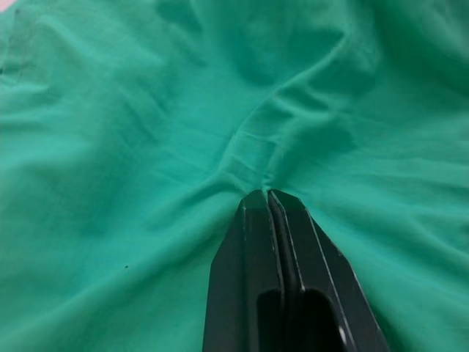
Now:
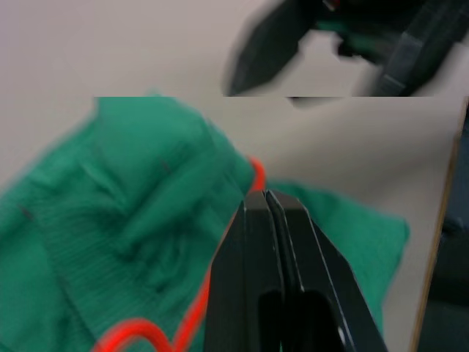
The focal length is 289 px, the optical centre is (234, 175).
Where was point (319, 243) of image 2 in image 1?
on the gripper
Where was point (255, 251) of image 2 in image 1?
on the gripper
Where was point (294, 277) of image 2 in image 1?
on the gripper
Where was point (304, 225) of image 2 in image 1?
on the gripper
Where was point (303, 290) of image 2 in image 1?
on the gripper
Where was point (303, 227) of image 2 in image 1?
on the gripper
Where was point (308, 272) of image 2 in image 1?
on the gripper
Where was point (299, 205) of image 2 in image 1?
on the gripper
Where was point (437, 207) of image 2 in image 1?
out of view
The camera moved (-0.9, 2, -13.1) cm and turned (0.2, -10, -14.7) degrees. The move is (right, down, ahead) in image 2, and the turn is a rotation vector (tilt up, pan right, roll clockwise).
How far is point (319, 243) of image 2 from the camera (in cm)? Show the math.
Same point in image 1: it moves with the camera, so can't triangulate
Estimated depth ≈ 6.7 cm
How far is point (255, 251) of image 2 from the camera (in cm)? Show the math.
Same point in image 1: it moves with the camera, so can't triangulate
Estimated depth ≈ 6.3 cm
